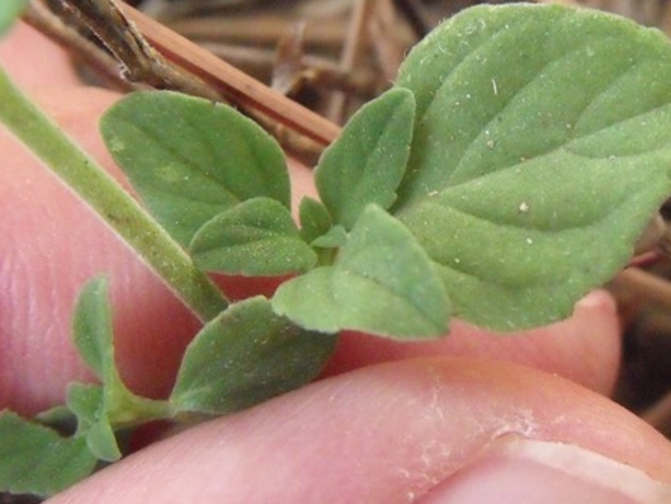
Q1. Estimate depth: the green leaf at pixel <545, 153>. In centimetres, please. Round it.
A1. Estimated at 11 centimetres.

Q2. how about the surface at <632, 46>, is it farther than 20 centimetres from the camera
A2. No

Q3. Need depth of the surface at <492, 29> from the camera. In centimetres, please. Round it.
A3. Estimated at 11 centimetres.

Q4. Estimate the camera's range to the surface at <223, 130>. In centimetres, please. Round it.
A4. That's 11 centimetres.

